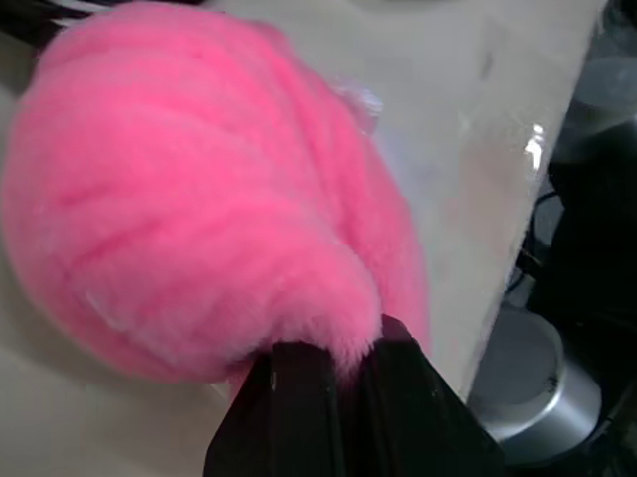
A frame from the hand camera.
The spot at column 35, row 44 — depth? Around 10.4 cm.
How far from the camera would you say the spot at column 0, row 322 is? Around 8.9 cm.
nearer the camera? the spot at column 79, row 243 or the spot at column 195, row 21 The spot at column 79, row 243, by the look of it.
what is distance of the spot at column 125, row 173 to the camera 7.7 cm.
How far from the camera would you say the spot at column 99, row 90 is? Its depth is about 8.3 cm.
